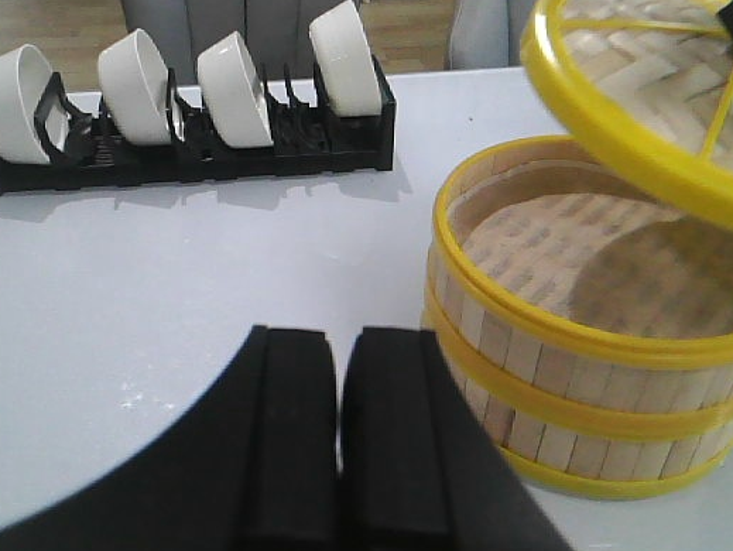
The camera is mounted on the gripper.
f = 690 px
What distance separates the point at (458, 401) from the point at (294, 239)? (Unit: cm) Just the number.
52.7
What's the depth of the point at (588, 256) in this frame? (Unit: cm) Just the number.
46.1
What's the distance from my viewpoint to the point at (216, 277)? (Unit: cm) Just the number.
57.2
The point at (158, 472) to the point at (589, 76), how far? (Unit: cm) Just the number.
31.4
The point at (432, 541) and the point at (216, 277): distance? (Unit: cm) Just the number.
51.5
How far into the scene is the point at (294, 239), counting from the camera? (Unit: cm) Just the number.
61.5
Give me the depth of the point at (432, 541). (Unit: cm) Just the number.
7.5
